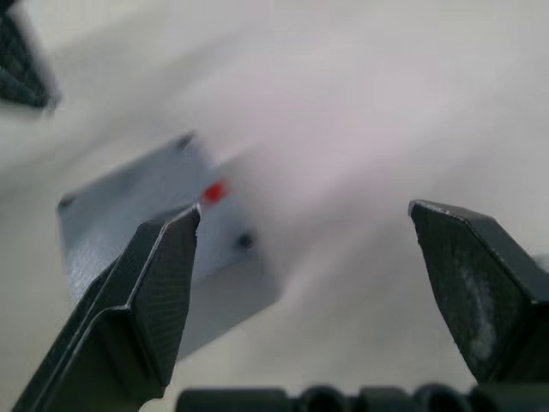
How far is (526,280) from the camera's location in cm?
6.0

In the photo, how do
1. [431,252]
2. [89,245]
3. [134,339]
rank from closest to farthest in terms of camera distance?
[134,339], [431,252], [89,245]

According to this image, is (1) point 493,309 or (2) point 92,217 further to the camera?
(2) point 92,217

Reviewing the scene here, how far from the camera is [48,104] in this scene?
10.9cm

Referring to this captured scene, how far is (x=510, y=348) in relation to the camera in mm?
62

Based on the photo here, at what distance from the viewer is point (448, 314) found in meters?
0.082

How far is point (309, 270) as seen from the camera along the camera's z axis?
172 millimetres

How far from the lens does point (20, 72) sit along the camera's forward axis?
0.356 feet

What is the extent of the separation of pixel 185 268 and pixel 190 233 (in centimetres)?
1.1

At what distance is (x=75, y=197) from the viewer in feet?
0.502

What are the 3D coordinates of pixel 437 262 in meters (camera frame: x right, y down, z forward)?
(0.042, 0.016, 0.088)

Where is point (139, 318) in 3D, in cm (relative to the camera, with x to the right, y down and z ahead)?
(-2.5, 2.1, 6.0)

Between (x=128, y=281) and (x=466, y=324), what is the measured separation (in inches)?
2.83

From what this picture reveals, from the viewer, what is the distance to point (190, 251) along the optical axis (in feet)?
0.302

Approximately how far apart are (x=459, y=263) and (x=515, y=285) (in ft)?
0.055

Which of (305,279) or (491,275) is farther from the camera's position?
(305,279)

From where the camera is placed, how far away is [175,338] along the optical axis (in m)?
0.076

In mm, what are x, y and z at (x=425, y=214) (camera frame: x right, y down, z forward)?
(42, 3, 96)

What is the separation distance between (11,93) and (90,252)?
0.213ft

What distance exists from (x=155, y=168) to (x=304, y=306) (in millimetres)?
96

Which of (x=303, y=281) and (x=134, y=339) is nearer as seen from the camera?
(x=134, y=339)

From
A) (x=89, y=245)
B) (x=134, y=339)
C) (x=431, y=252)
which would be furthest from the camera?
(x=89, y=245)

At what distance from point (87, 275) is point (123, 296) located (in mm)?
89
